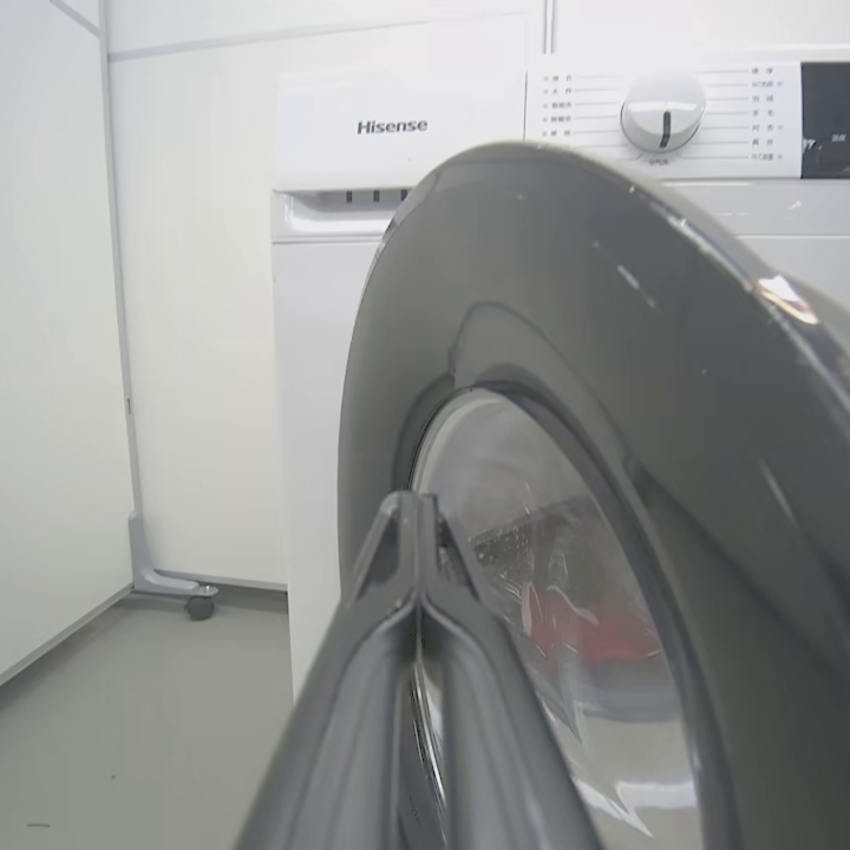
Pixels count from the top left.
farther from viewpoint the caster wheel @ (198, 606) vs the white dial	The caster wheel.
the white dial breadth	5 cm.
